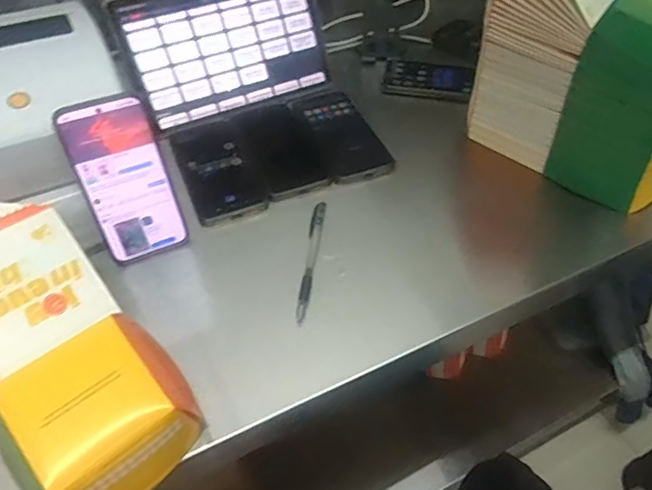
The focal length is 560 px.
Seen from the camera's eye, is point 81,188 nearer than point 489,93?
Yes

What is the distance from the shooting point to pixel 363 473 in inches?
45.46

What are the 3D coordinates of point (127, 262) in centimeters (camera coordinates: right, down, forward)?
(-20.0, 1.7, 59.6)

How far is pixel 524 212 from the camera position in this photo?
0.711m

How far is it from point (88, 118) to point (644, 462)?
1.235 m

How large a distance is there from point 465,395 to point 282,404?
1.930 ft

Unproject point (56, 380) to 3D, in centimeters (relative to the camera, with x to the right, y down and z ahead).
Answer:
(-18.5, 9.3, 41.1)

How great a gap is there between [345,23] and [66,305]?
0.616 meters

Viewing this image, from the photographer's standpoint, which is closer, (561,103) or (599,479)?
(561,103)

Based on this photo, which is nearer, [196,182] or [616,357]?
[196,182]

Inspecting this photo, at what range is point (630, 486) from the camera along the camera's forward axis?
1.154 meters

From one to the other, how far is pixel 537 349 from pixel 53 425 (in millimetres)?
1038

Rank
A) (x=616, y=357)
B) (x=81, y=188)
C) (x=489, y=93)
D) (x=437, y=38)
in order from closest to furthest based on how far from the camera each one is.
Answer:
(x=81, y=188), (x=489, y=93), (x=437, y=38), (x=616, y=357)

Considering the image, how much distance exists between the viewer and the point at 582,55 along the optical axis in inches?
21.14

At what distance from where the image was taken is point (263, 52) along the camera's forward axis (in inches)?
29.30

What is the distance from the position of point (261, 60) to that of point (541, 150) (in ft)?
1.243

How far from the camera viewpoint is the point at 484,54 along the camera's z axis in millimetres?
628

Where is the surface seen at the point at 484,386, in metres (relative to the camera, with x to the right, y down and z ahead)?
(0.344, 0.306, 1.200)

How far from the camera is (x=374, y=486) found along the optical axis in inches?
45.59

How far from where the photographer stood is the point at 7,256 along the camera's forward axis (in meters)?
0.459

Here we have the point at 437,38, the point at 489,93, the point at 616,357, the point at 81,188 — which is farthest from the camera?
the point at 616,357

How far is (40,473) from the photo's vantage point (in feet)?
1.264

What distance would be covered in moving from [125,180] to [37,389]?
0.216 m
